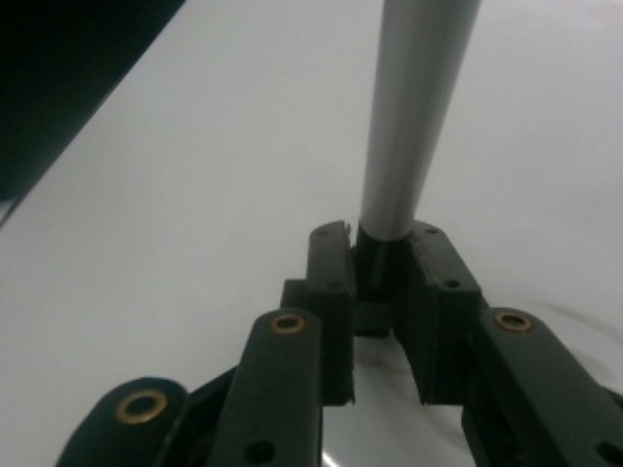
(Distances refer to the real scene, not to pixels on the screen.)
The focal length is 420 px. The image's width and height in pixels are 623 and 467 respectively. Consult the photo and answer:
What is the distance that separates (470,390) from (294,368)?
35mm

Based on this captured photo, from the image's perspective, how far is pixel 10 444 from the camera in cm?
15.3

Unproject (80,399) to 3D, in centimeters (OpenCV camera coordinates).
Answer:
(-8.0, 5.8, 15.1)

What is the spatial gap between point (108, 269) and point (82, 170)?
63 mm

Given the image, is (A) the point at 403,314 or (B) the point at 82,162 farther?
(B) the point at 82,162

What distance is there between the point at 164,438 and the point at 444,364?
48 mm

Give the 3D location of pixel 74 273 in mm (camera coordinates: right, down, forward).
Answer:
(-97, 16, 180)

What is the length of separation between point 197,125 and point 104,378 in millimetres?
110

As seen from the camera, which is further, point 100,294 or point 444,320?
point 100,294

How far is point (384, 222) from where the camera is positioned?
9.0 cm

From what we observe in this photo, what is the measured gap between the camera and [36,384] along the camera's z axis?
161 millimetres

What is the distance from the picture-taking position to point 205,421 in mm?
65

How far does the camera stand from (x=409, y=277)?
90mm

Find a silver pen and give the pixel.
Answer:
[411, 117]

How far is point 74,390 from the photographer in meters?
0.153

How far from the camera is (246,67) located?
0.200 meters

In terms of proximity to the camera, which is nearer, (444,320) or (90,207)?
(444,320)

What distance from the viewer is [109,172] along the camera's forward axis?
0.656 feet
